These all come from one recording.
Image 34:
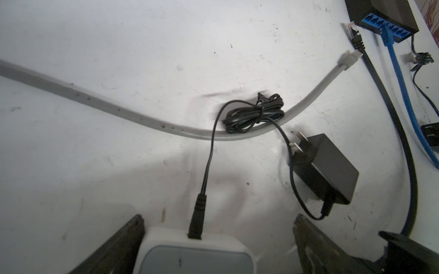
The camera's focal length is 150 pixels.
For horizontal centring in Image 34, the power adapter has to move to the left.
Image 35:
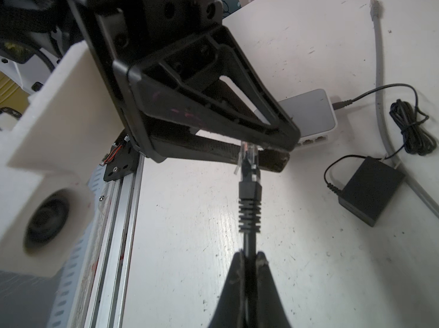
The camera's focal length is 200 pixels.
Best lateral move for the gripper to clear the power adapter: left.
